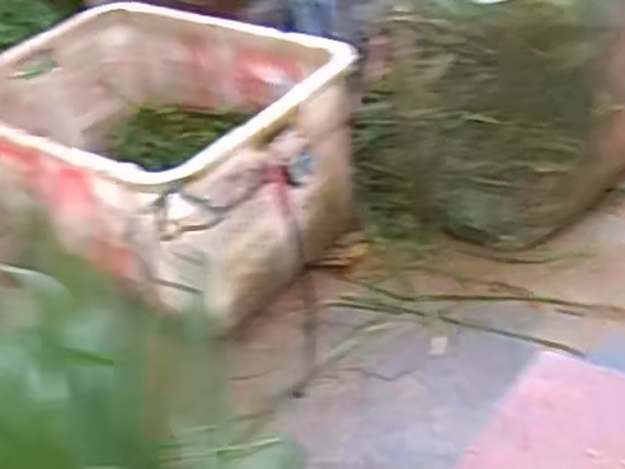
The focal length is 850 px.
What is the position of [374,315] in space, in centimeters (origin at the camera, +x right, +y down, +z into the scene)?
(10.5, 13.8, 144.4)

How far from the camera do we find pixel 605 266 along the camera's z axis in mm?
1394

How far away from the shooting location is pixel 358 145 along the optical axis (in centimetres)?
189.0

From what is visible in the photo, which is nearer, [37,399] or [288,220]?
[37,399]

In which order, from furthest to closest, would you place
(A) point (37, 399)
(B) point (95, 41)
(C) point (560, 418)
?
(B) point (95, 41) > (C) point (560, 418) > (A) point (37, 399)

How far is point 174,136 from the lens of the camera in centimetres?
172.0

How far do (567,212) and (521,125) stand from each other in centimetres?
19.2

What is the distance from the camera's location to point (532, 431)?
807 millimetres

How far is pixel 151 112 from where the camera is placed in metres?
1.84

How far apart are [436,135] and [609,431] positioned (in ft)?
2.65

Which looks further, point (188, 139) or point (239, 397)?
point (188, 139)

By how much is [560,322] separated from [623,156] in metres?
0.35

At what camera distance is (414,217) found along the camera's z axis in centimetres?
159.0

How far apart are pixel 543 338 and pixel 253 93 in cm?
71.7

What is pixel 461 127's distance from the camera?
1.45 m

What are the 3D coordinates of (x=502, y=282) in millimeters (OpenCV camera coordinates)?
(325, 83, 1443)

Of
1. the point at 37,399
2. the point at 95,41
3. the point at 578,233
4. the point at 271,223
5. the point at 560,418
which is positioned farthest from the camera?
the point at 95,41

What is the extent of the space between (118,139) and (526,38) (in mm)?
890

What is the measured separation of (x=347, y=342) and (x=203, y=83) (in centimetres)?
71.2

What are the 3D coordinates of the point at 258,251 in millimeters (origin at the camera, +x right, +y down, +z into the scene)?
(-89, 27, 1411)

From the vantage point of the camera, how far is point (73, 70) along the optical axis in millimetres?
1777

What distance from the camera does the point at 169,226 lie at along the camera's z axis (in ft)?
4.03

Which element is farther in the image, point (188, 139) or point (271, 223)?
point (188, 139)
